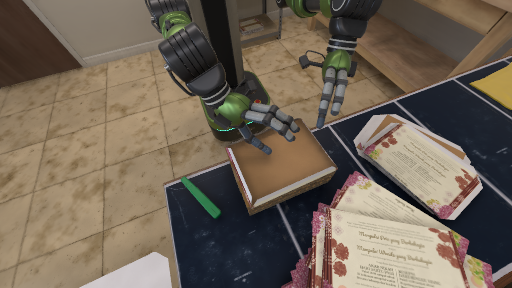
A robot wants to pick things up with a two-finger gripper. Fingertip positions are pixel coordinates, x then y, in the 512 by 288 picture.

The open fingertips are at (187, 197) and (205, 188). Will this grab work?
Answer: Yes

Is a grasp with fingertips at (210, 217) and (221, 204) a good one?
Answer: No

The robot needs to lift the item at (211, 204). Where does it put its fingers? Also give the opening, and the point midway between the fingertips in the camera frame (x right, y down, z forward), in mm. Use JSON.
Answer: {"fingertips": [[194, 203], [206, 191]], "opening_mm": 45, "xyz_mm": [-149, 143, 527]}

